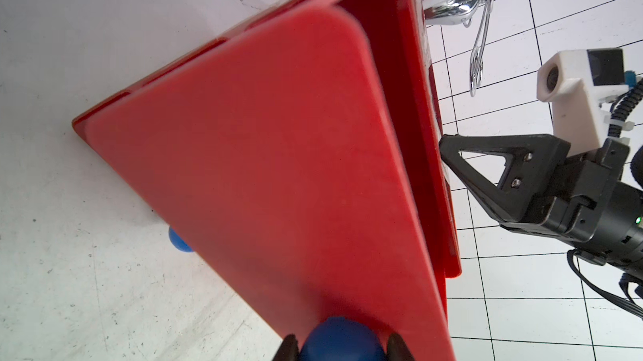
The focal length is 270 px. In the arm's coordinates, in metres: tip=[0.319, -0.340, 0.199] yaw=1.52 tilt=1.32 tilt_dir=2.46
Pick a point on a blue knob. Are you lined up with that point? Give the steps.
Blue knob: pixel (342, 358)
Spot straight below the gripper: (333, 344)
Gap right in the picture ≈ -0.011 m (measured in the arm's xy plane; from this camera angle, the point appears right of the landing spot)
Gap up in the picture ≈ -0.003 m
Picture right, in the arm's axes = (cos(yaw), sin(yaw)) = (cos(1.52), sin(1.52)) = (0.051, 0.999)
Picture up, in the arm's axes = (-sin(yaw), cos(yaw)) = (-0.999, 0.051)
Move = gap right × picture right + gap up × picture up = -0.011 × (0.051, 0.999) + (-0.003) × (-0.999, 0.051) = (0.002, -0.011) m
Goal = tip + move = (0.319, -0.340) + (0.002, -0.011) = (0.321, -0.351) m
Length of the move = √(0.002² + (-0.011)²) = 0.011 m
Lined up (within 0.02 m)? 0.011 < 0.02, so yes
